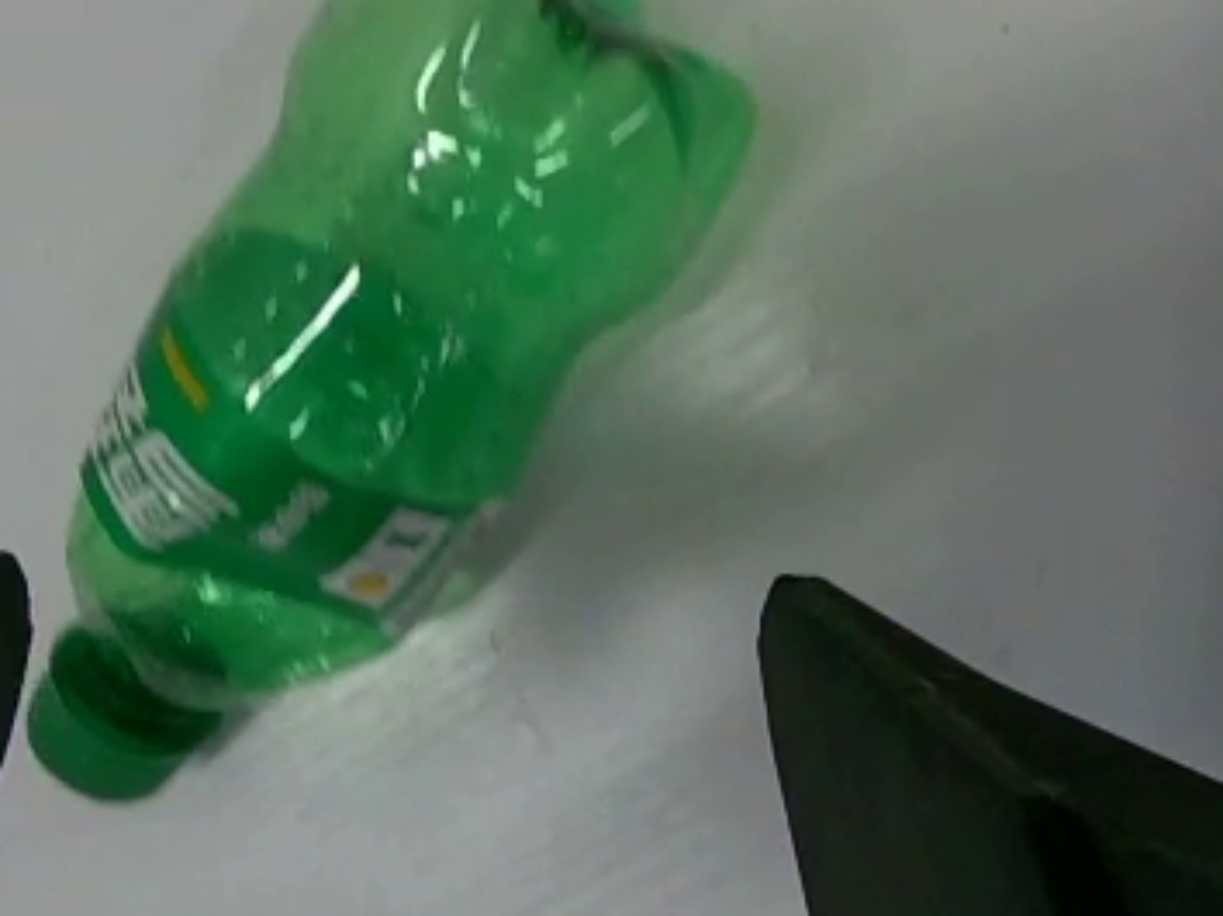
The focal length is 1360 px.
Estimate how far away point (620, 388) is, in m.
0.22
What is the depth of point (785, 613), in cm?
14.0
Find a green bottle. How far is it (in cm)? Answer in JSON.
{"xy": [374, 388], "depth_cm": 17.6}
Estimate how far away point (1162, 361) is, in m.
0.20
